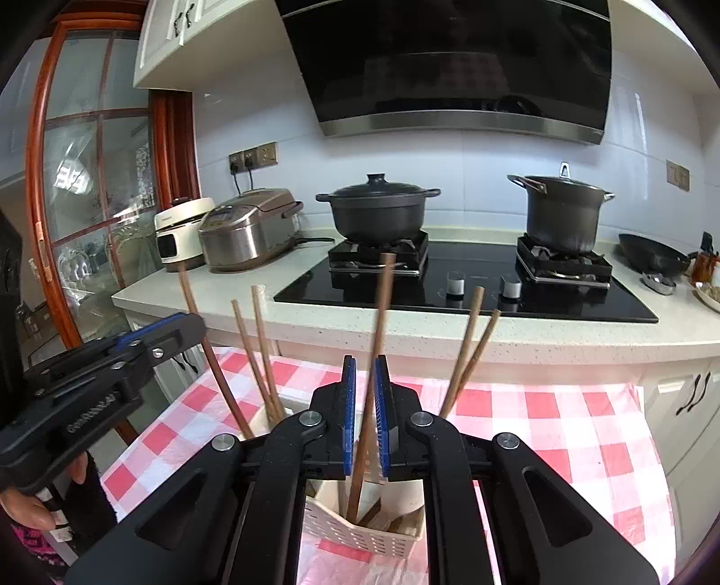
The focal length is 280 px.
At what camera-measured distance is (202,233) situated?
0.713 meters

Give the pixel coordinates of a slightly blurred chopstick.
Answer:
(380, 315)

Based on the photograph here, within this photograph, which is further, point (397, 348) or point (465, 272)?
point (465, 272)

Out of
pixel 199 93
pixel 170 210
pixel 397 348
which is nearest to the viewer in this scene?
pixel 397 348

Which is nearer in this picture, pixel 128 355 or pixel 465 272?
pixel 128 355

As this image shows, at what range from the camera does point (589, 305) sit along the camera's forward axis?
39.8 cm

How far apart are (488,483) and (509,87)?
2.780 ft

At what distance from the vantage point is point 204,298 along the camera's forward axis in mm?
604

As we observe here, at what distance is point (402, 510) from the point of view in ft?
0.516

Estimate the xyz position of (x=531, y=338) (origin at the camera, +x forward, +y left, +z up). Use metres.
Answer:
(0.350, -0.249, -0.059)

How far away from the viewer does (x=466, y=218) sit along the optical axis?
854mm

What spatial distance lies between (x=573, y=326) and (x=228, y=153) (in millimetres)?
1322

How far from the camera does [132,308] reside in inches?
26.90

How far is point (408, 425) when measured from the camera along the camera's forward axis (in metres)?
0.078

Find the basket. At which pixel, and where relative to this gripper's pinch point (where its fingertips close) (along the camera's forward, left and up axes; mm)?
(358, 532), offset (20, 3, -135)

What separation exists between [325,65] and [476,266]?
2.266ft

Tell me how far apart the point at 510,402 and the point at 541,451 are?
0.101m

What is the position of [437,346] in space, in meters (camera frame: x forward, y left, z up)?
(0.387, -0.109, -0.070)

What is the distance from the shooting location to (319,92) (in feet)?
2.146
